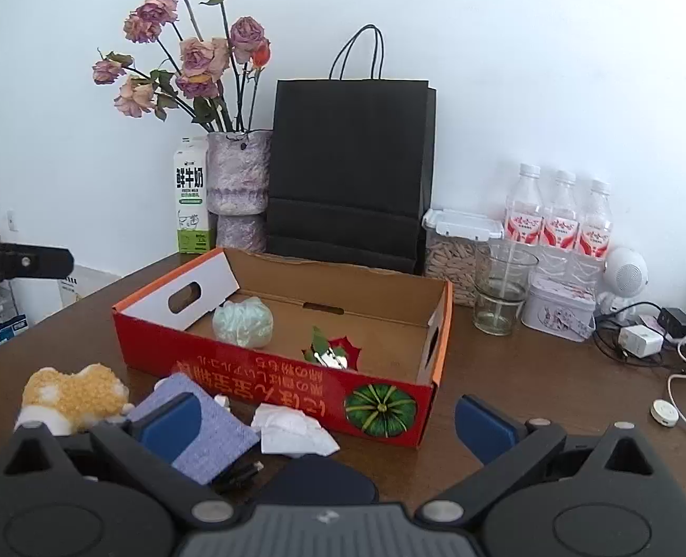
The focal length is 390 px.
am i right that pixel 327,236 is further from camera than pixel 86,80
(Y/N)

N

Tell me the distance between the camera and pixel 31,260. (Unit: millimetres) Leave out the unit.

166

From the camera, how far is pixel 167,145, in millimetres? Leave out the unit.

809

What is the true 3D distance from pixel 167,145 to pixel 638,244, in millimetres? Leave out the unit.

989

